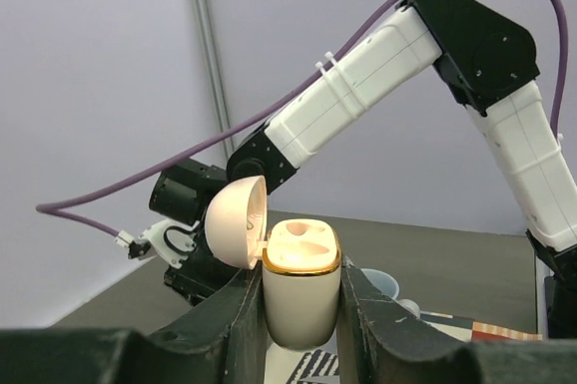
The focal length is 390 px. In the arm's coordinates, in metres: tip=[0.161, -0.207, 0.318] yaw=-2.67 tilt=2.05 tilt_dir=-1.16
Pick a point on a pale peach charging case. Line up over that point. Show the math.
Pale peach charging case: pixel (299, 252)
Going straight down, the gripper lands: below the image
Error right in the image ≈ 0.002 m
Error up in the image ≈ -0.023 m, ignoring height (the point only appears above the landing spot because of the viewpoint)
Image right, in the arm's axes = (cos(yaw), sin(yaw)) = (cos(-2.67), sin(-2.67)) = (-0.891, -0.454)
Image up, in the arm's axes = (-sin(yaw), cos(yaw)) = (0.454, -0.891)
Move = error right × image right + error up × image up = 0.002 × (-0.891, -0.454) + (-0.023) × (0.454, -0.891) = (-0.012, 0.020) m
Target = tip + move = (0.161, -0.207) + (-0.012, 0.020) = (0.149, -0.187) m
Length of the move = √((-0.012)² + 0.020²) = 0.023 m
Lined up before the move (within 0.02 m)? 0.023 ≥ 0.02, so no
